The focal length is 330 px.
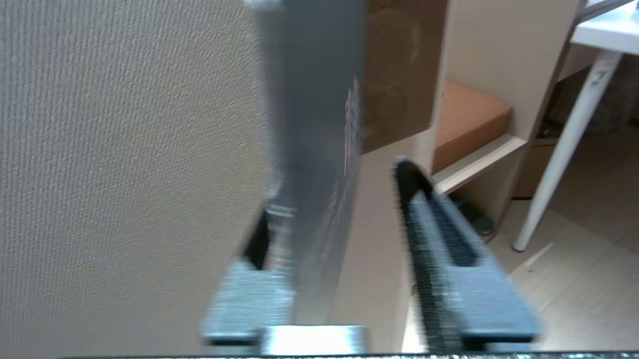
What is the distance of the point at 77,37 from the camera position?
4.22 inches

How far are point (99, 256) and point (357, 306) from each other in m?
0.23

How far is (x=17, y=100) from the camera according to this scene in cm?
10.9

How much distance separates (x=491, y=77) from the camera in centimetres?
86.3

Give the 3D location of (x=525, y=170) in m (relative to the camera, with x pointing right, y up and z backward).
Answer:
(0.742, 0.056, -1.164)

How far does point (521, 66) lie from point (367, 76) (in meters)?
0.82

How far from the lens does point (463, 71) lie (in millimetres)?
930

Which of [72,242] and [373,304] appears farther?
[373,304]

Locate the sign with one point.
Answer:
[314, 150]

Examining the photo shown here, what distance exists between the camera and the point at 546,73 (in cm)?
74.2

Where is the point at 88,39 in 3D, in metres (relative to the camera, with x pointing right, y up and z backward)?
(-0.079, 0.050, -0.109)

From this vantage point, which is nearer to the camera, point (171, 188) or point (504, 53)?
point (171, 188)

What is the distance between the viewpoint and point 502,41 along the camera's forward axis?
0.79m

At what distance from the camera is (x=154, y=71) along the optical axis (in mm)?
124

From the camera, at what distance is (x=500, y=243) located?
3.676 ft

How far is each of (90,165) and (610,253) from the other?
1.40 meters

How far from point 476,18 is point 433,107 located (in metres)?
0.82

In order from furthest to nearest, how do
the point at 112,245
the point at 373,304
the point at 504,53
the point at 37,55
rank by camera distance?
the point at 504,53 → the point at 373,304 → the point at 112,245 → the point at 37,55
